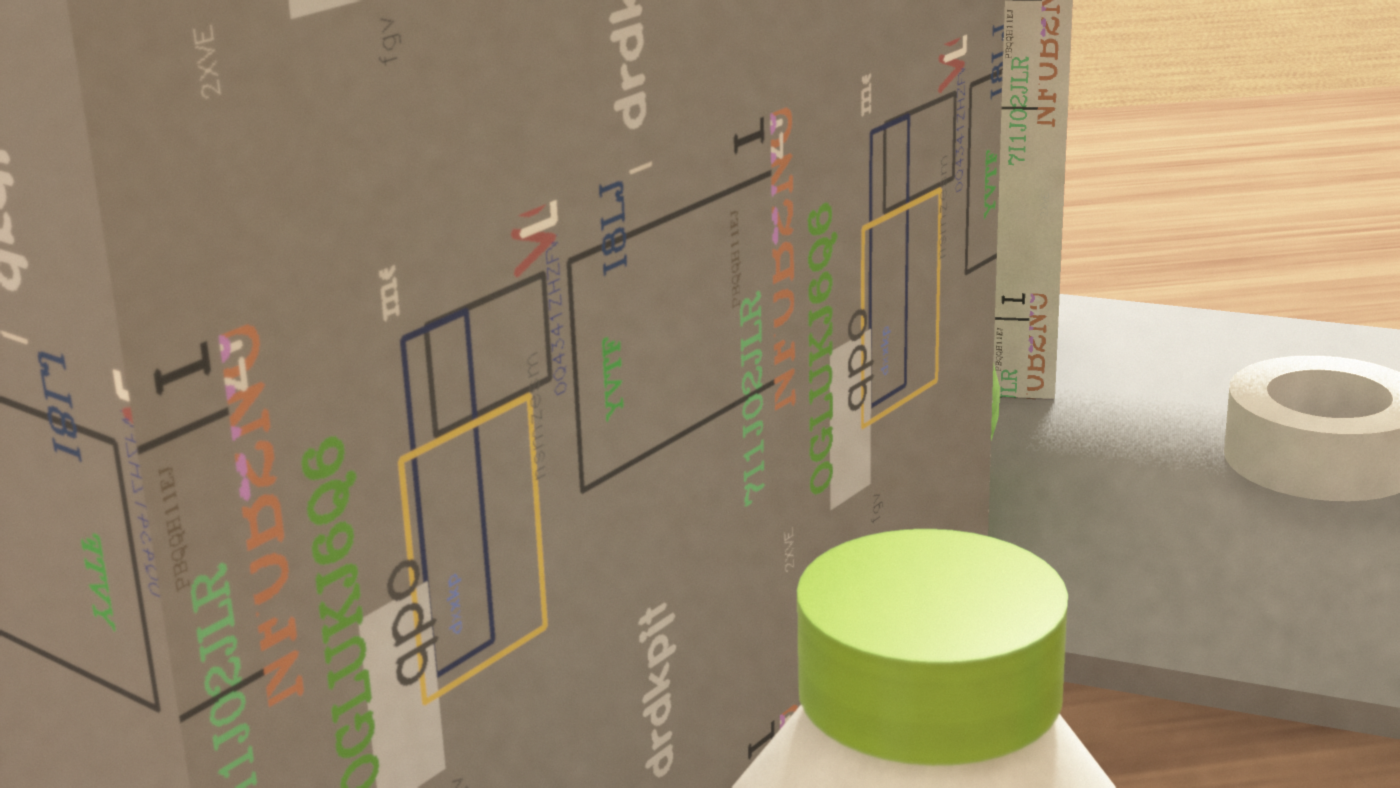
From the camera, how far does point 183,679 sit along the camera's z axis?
0.25 metres

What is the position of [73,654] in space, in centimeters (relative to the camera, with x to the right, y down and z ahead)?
(-8.0, 3.3, 25.8)

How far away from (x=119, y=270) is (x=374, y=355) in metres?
0.04

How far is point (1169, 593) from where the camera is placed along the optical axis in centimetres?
47.6

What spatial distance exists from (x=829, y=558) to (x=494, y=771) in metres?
0.09

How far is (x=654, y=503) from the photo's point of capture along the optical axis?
31.7 centimetres

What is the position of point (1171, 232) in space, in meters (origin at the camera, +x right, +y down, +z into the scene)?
(0.171, -0.059, 0.732)

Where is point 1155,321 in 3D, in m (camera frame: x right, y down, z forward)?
(0.143, -0.023, 0.633)

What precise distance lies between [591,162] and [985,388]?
0.14 meters

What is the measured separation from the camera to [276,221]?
241 mm

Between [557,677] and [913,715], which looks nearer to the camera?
[913,715]

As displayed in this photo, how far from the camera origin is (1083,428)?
0.56m

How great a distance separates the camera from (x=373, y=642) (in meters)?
0.27

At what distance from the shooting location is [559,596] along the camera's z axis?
0.30 metres

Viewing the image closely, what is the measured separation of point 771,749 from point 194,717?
72mm

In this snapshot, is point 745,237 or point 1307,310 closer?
point 745,237

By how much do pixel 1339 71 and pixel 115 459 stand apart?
442.0 centimetres

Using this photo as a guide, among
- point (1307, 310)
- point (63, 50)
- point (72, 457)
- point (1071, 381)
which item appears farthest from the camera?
point (1307, 310)

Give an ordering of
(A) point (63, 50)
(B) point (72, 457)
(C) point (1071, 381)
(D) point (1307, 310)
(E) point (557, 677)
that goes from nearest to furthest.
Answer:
(A) point (63, 50), (B) point (72, 457), (E) point (557, 677), (C) point (1071, 381), (D) point (1307, 310)

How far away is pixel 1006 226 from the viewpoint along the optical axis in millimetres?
561

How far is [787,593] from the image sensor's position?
356 millimetres

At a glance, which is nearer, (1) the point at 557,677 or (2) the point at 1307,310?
(1) the point at 557,677

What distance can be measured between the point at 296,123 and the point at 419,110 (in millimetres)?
21
